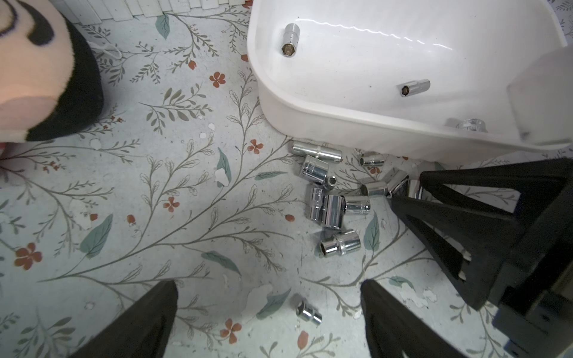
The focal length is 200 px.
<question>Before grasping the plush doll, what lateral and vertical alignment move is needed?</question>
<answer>Move 0.135 m to the left and 0.082 m up.</answer>
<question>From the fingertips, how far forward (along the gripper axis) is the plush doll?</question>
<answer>That'd be 0.071 m.</answer>
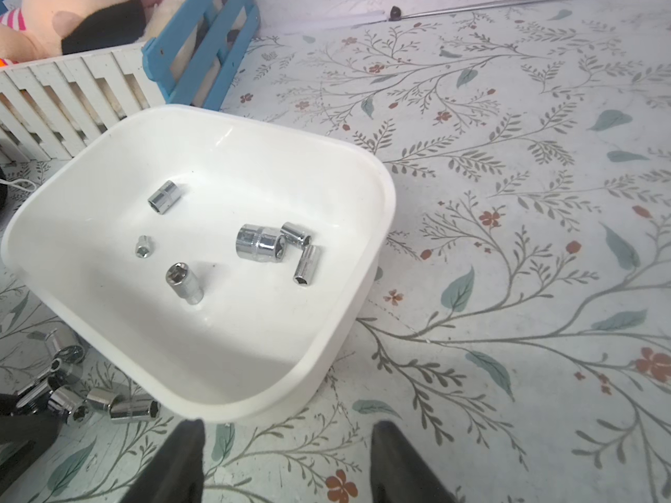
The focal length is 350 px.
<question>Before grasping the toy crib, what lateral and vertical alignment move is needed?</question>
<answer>Move 0.265 m to the left and 0.041 m up.</answer>
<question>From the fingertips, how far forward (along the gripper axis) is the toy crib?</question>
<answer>That'd be 0.325 m.</answer>
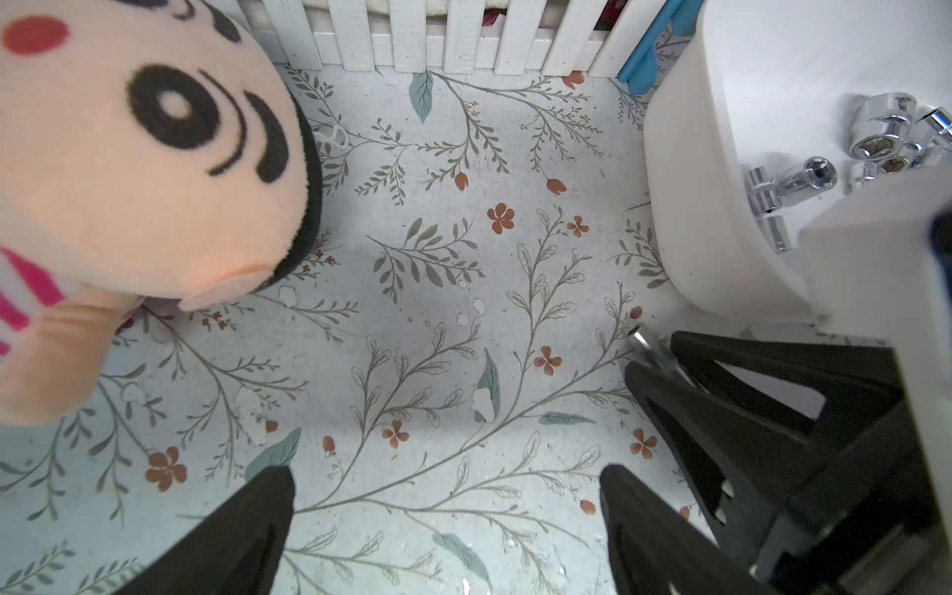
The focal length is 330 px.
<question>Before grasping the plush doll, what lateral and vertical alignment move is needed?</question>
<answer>Move 0.080 m to the left and 0.075 m up.</answer>
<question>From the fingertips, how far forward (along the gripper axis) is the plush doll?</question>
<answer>That'd be 0.034 m.</answer>
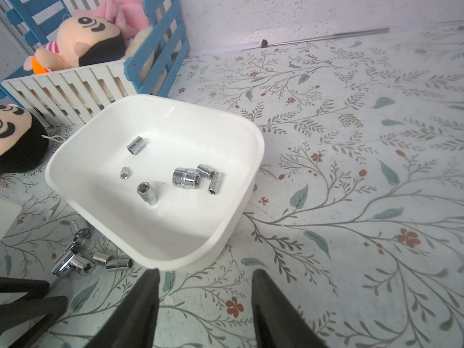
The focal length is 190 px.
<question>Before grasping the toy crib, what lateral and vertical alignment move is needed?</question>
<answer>Move 0.267 m to the left and 0.039 m up.</answer>
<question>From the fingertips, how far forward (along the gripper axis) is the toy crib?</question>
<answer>That'd be 0.323 m.</answer>
